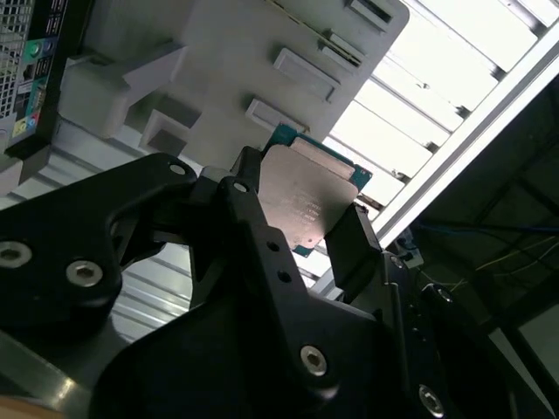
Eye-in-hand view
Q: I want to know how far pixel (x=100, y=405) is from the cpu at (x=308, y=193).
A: Roughly 10.7 cm.
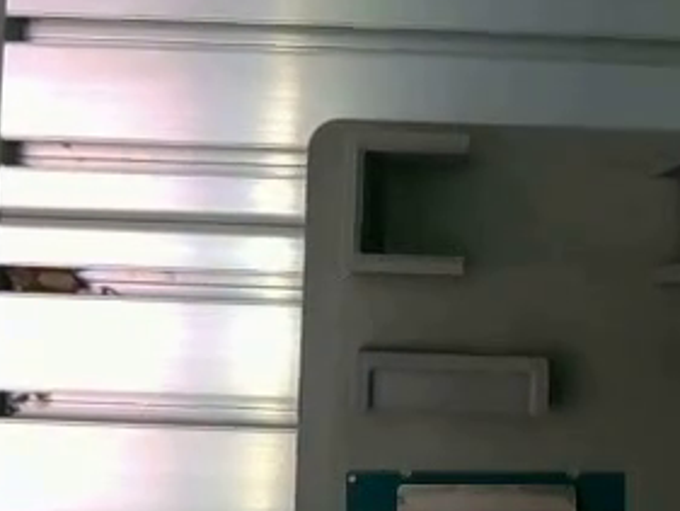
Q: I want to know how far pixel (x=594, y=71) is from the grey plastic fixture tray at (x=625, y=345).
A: Roughly 8.7 cm.
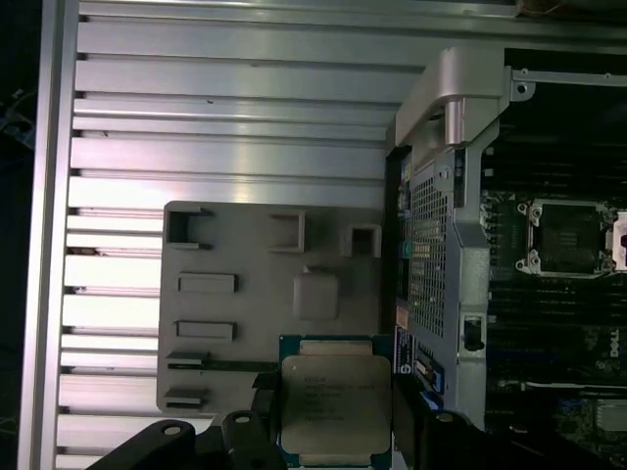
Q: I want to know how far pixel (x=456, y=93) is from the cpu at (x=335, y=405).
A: Roughly 18.6 cm.
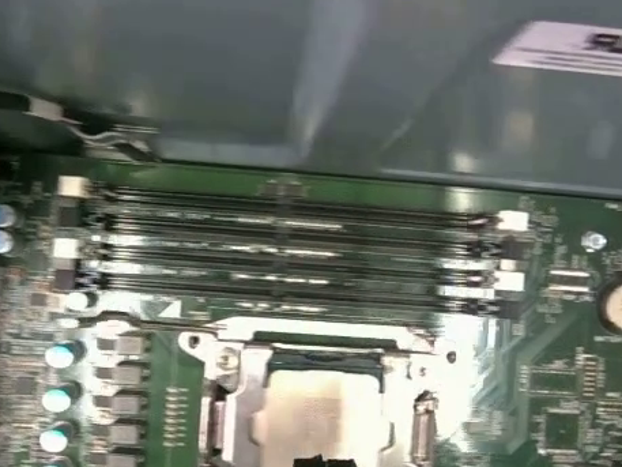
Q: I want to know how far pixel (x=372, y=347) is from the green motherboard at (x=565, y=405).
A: Roughly 8.0 cm.
